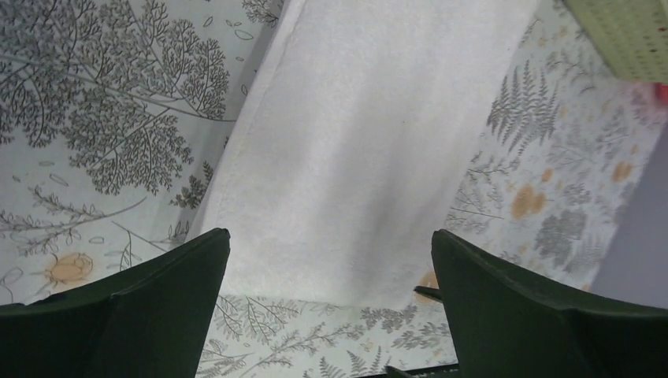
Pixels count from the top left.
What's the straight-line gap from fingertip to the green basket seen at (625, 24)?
The green basket seen at (625, 24) is located 42.3 centimeters from the end effector's fingertips.
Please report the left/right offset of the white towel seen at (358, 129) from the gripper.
The lateral move that lines the hand up with the white towel seen at (358, 129) is 1.8 centimeters to the right.
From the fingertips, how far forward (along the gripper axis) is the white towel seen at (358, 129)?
The along-axis distance from the fingertips to the white towel seen at (358, 129) works out to 10.8 centimeters.
